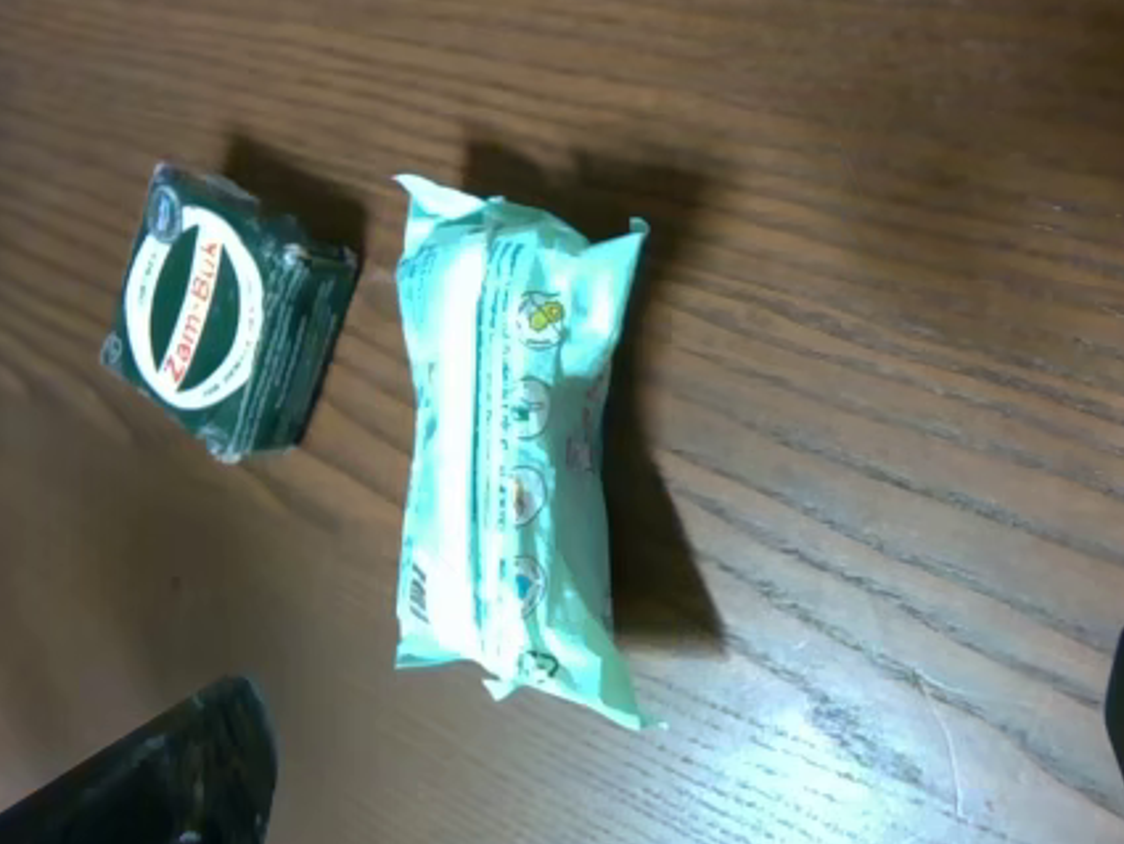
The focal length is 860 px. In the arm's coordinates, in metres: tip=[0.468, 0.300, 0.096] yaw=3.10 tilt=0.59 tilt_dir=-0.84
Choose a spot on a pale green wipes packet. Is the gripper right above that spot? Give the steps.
Pale green wipes packet: pixel (517, 289)
Going straight down, the gripper lands at: (860, 569)
Error right in the picture: about -0.058 m
Error up in the picture: about 0.058 m
Picture right, in the arm's axes = (cos(yaw), sin(yaw)) = (cos(3.10), sin(3.10)) = (-0.999, 0.042)
Picture up, in the arm's axes = (-sin(yaw), cos(yaw)) = (-0.042, -0.999)
Move = error right * picture right + error up * picture up = -0.058 * (-0.999, 0.042) + 0.058 * (-0.042, -0.999) = (0.056, -0.060) m
New position = tip + move = (0.468, 0.300) + (0.056, -0.060) = (0.524, 0.240) m
Length of the move = sqrt(0.056^2 + (-0.060)^2) = 0.082 m
Lined up (within 0.02 m)? 0.082 >= 0.02, so no
